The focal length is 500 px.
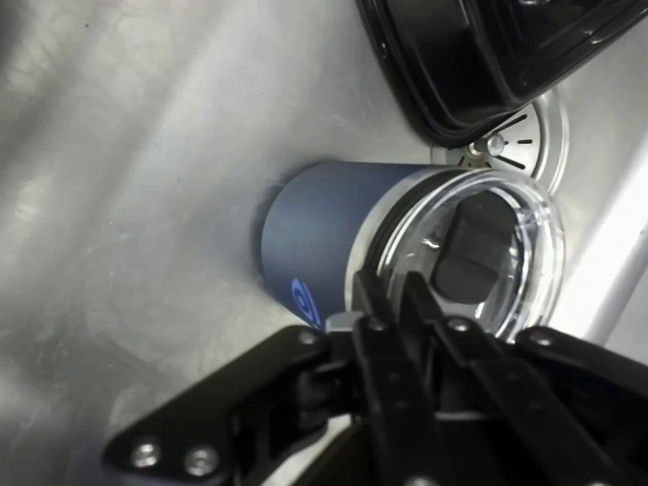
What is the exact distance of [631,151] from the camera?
40.0 cm

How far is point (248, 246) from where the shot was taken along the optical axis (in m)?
0.27

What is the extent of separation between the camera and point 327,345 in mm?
120

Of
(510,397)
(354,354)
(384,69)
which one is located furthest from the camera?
(384,69)

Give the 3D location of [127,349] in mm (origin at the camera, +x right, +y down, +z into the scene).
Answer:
(-100, 54, 247)

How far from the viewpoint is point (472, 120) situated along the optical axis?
29.1cm

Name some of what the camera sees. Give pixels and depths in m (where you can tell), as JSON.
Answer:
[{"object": "drain", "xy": [522, 150], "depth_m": 0.350}, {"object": "blue thermocup", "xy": [322, 237], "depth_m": 0.211}, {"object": "clear lid", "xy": [478, 250]}]

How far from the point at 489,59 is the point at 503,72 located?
0.040 ft

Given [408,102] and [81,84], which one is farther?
[408,102]

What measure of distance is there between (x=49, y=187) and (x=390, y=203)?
0.15m

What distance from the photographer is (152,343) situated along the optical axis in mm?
253

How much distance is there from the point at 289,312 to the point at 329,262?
0.09 metres

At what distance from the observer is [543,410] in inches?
3.56

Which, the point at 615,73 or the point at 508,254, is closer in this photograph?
the point at 508,254

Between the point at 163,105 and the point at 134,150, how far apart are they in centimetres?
2.6

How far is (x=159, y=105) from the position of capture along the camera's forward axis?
23.3 cm

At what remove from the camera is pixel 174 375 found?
0.858ft

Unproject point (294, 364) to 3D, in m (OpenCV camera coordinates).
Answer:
(-0.007, 0.027, 0.109)
